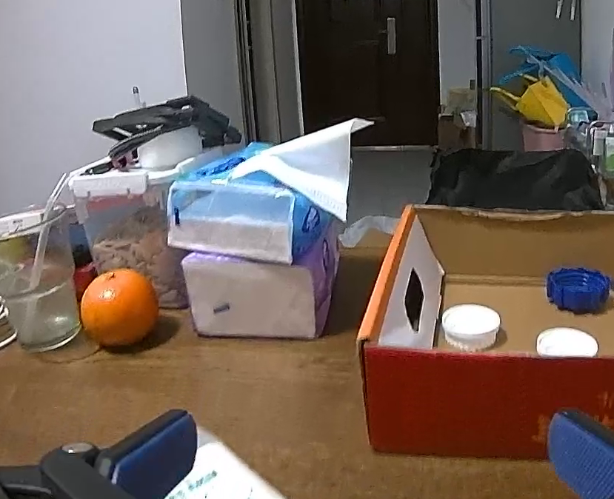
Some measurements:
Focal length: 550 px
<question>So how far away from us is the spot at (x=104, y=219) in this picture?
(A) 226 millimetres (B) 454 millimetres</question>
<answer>B</answer>
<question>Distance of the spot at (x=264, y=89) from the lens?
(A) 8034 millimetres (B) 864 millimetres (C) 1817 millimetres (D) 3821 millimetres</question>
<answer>D</answer>
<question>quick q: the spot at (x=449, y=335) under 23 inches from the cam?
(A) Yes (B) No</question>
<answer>A</answer>
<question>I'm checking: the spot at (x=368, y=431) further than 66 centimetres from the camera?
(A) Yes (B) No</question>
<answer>B</answer>
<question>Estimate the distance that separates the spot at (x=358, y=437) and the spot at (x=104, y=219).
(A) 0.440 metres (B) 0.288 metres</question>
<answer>B</answer>
